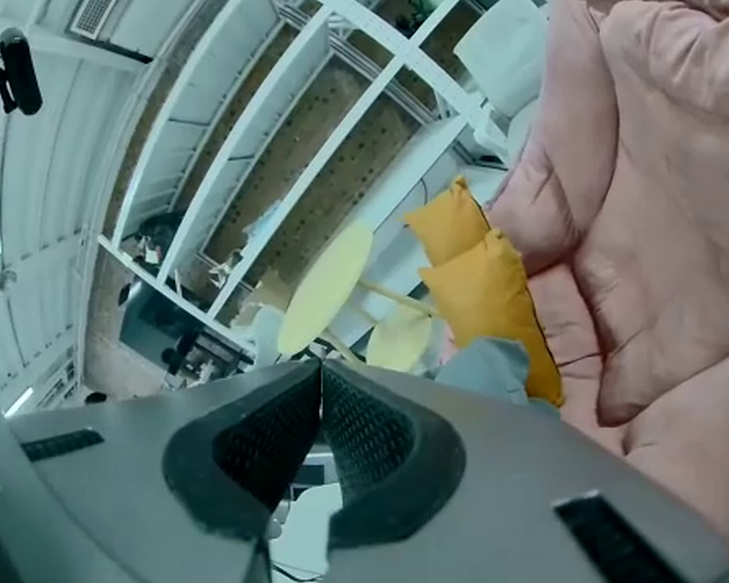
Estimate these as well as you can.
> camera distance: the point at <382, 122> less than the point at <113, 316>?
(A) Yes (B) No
(A)
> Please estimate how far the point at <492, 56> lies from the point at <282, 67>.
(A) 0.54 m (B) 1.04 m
(B)
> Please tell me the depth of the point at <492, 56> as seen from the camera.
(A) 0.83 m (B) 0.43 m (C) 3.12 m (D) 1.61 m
(A)
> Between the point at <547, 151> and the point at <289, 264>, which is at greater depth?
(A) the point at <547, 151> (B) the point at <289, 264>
(B)
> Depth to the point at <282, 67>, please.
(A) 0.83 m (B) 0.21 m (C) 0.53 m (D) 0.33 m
(A)
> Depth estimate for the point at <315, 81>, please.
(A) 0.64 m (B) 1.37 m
(B)
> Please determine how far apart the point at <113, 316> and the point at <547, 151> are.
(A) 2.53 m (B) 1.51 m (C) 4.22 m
(C)
